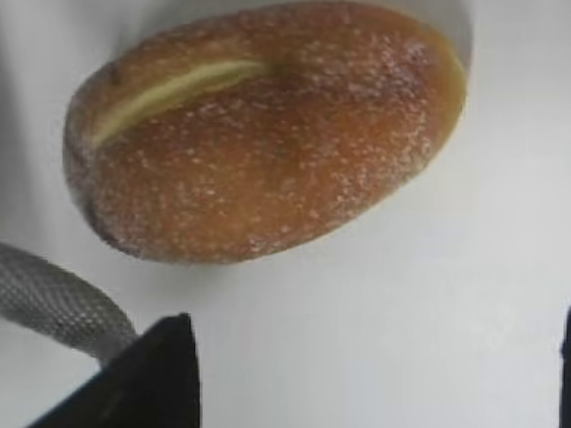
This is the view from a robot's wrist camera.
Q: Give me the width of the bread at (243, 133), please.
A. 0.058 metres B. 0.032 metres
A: A
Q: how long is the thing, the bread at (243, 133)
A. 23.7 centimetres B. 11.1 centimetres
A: B
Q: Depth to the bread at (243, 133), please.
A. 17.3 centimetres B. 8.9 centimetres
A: A
